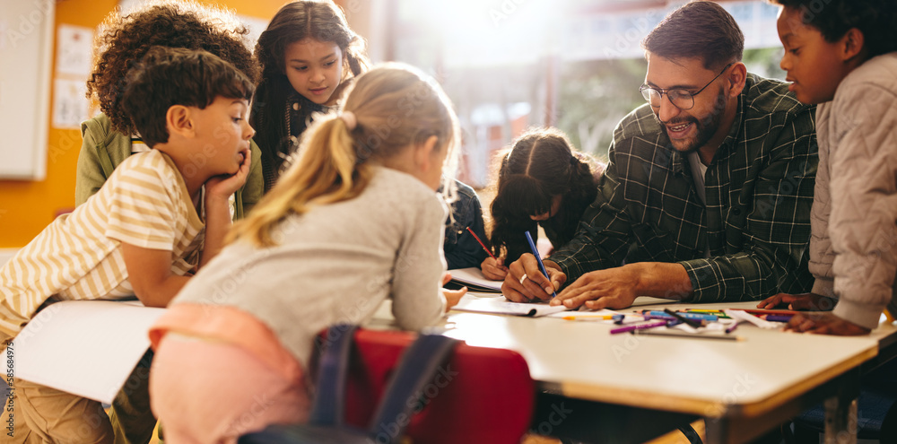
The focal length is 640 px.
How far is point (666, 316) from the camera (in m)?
1.238
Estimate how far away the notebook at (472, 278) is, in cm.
178.4
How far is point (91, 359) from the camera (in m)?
1.189
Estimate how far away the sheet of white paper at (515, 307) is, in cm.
143.8
